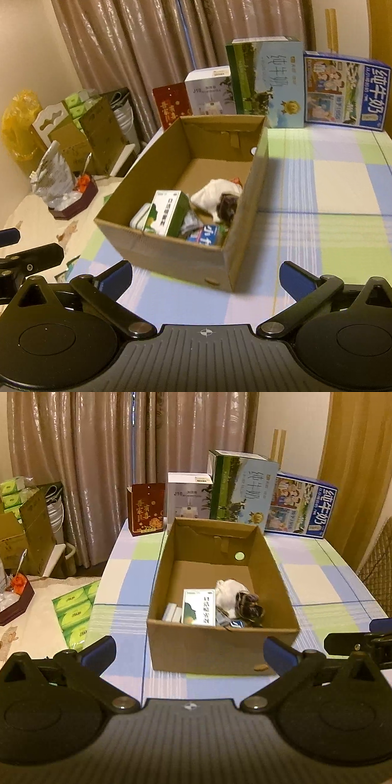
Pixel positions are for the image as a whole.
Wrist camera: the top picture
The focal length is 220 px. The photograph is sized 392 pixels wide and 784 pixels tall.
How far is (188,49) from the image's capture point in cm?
129.7

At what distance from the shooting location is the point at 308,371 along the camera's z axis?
0.116ft

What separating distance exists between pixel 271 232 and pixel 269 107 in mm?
391

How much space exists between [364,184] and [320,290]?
0.482 metres

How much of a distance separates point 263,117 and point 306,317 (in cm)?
45.6

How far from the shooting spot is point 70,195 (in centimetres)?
103.9

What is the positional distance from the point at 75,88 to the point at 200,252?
2053 mm

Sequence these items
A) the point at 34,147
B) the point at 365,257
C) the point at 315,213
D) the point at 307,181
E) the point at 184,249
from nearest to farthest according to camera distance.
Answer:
the point at 184,249, the point at 365,257, the point at 315,213, the point at 307,181, the point at 34,147

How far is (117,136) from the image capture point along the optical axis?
56.67 inches

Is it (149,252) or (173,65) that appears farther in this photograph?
(173,65)

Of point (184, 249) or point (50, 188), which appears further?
point (50, 188)

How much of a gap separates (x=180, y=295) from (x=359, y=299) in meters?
0.323

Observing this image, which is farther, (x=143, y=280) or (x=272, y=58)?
(x=272, y=58)

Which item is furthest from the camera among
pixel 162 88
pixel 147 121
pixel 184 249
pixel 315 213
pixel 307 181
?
pixel 147 121

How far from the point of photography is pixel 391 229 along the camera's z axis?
0.314m

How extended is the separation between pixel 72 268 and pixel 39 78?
155.9cm

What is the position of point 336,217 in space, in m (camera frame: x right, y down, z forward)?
(0.272, 0.038, 0.376)

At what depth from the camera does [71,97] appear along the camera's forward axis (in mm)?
1238

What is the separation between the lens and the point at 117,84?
1.628 meters

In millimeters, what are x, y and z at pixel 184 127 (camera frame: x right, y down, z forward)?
(-30, -172, 548)

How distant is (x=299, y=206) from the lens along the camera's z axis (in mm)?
419

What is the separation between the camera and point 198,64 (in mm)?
1351

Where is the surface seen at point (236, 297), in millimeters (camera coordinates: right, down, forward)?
(62, 156, 320)
